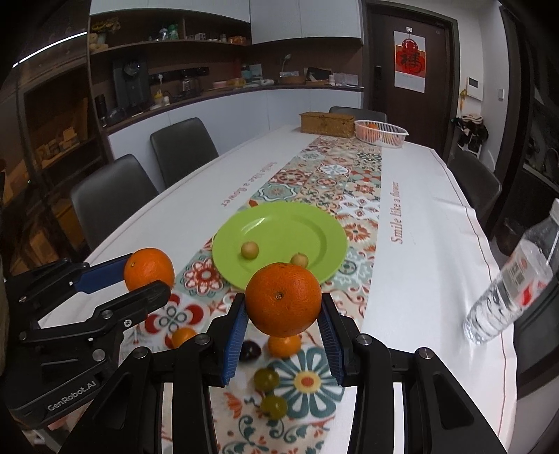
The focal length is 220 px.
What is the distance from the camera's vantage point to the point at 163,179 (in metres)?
0.940

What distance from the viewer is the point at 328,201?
0.464 meters

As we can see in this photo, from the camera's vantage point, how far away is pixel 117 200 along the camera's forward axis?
2.261 ft

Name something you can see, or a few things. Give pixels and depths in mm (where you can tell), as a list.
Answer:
- plate [290,227]: 391 mm
- water bottle [514,286]

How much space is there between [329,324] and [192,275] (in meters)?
0.287

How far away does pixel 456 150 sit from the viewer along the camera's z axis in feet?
4.681

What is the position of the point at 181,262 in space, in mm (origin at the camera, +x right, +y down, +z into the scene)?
(-177, 38, 345)

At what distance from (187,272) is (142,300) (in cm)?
23.9

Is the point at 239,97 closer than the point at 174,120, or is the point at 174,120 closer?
the point at 174,120

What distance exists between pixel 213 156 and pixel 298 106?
1.055m

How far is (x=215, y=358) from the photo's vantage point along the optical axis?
0.070 meters

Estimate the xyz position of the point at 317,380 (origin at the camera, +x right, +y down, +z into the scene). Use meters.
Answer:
(0.037, 0.153, 0.198)

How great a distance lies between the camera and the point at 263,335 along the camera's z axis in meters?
0.245

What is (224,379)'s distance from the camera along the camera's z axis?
0.209ft

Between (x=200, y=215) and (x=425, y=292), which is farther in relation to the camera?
(x=200, y=215)

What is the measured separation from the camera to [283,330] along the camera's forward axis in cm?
9.9

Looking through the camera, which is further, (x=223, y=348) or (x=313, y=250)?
(x=313, y=250)

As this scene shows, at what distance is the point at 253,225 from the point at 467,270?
1.372 ft
